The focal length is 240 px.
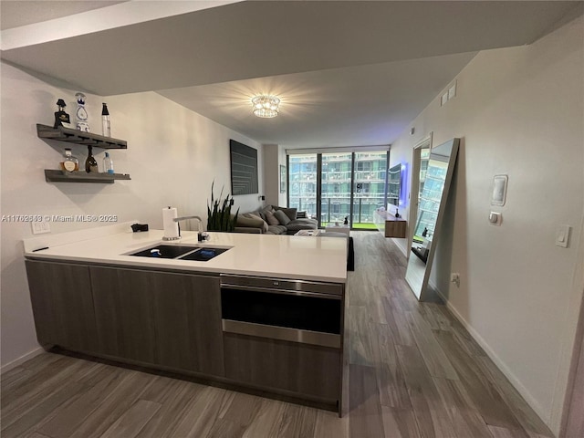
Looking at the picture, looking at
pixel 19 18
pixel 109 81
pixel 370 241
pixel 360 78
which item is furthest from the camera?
pixel 370 241

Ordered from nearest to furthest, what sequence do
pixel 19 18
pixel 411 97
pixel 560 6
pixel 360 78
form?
pixel 560 6, pixel 19 18, pixel 360 78, pixel 411 97

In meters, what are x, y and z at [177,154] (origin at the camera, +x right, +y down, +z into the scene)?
(-1.58, -0.89, 3.32)

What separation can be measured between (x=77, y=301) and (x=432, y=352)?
274cm

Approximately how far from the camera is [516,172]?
1640 mm

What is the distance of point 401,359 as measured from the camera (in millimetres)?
1875

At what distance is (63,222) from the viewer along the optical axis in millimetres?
1995

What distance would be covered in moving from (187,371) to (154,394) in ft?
0.77

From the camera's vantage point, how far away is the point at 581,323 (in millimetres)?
1177

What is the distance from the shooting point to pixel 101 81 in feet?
6.46

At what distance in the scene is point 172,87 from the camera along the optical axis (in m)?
2.09

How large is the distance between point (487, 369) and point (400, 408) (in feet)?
2.75

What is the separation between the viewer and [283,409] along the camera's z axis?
1464 millimetres

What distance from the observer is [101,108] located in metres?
2.28

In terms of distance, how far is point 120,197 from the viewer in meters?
2.48

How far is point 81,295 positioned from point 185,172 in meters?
2.16

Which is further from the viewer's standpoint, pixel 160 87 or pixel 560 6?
pixel 160 87

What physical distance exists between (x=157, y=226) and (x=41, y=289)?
1228 mm

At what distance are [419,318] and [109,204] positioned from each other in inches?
129

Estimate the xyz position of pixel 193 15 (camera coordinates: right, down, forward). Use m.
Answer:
(-0.51, -1.05, 1.24)

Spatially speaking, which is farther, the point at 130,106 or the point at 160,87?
the point at 130,106

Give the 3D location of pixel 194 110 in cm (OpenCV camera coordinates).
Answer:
(-147, -163, 363)

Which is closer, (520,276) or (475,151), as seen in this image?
(520,276)
